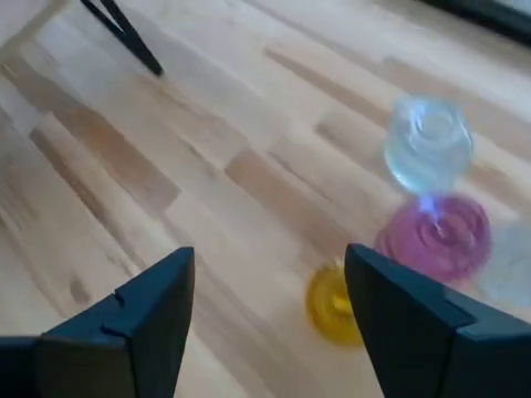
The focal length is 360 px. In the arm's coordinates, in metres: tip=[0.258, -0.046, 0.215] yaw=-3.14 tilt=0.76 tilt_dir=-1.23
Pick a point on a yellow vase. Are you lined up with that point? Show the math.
Yellow vase: at (330, 309)
Where the gripper would land if lowered straight down: (325, 304)
Gap right in the image ≈ 0.004 m
Gap up in the image ≈ -0.004 m
Image right, in the arm's axes = (cos(yaw), sin(yaw)) = (cos(-3.14), sin(-3.14)) = (-1.000, -0.002)
Image up, in the arm's axes = (-sin(yaw), cos(yaw)) = (0.002, -1.000)
Move = gap right × image right + gap up × image up = 0.004 × (-1.000, -0.002) + (-0.004) × (0.002, -1.000) = (-0.004, 0.004) m
New position = tip + move = (0.258, -0.046) + (-0.004, 0.004) = (0.254, -0.042) m
Distance to move = √((-0.004)² + 0.004²) = 0.006 m
Lined up (within 0.02 m)? 0.006 < 0.02, so yes
